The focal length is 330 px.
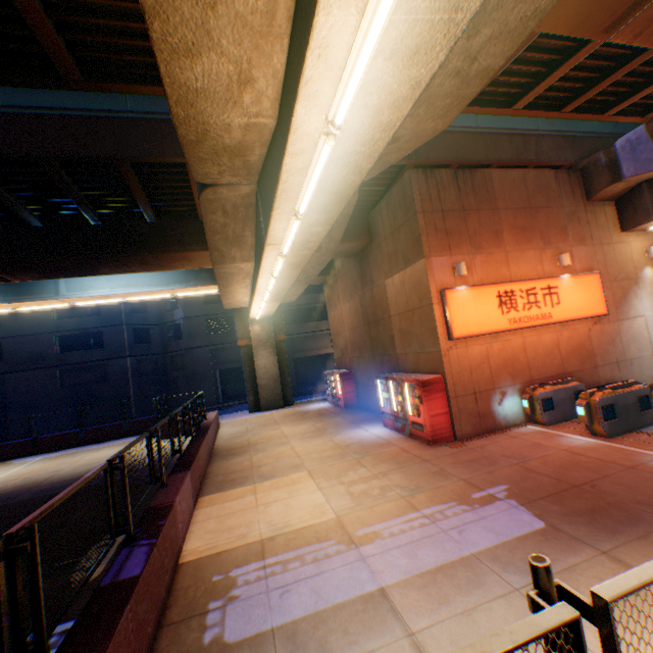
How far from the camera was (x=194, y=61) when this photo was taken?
372 cm

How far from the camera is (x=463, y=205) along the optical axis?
1112 centimetres

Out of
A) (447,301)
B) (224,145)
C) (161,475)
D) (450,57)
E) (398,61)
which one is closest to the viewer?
(398,61)

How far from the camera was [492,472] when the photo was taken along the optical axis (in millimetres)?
7512

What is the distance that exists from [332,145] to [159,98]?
24.9ft

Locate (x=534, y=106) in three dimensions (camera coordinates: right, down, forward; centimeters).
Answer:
(592, -627, 930)

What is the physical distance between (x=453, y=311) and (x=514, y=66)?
247 inches

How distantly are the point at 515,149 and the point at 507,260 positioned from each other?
4.41 meters

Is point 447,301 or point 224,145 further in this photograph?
point 447,301

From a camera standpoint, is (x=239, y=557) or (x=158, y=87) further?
(x=158, y=87)

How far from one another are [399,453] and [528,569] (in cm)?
534

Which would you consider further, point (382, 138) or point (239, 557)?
point (239, 557)

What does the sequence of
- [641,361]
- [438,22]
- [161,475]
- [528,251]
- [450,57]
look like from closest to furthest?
[438,22] → [450,57] → [161,475] → [528,251] → [641,361]

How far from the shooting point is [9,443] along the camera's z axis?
18.5m

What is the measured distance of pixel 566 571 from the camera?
4293 millimetres

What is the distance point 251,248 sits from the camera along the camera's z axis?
10.8 metres

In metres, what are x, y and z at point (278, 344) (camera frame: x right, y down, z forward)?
(-3.36, 1.24, 22.64)

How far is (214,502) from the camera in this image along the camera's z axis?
27.0ft

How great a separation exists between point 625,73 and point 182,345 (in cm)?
3312

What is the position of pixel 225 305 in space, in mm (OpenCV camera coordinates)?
(-5844, -1216, 18984)

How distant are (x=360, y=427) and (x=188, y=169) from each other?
1109 cm

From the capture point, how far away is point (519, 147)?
12.2 metres

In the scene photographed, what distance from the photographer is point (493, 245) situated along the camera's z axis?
37.0 feet
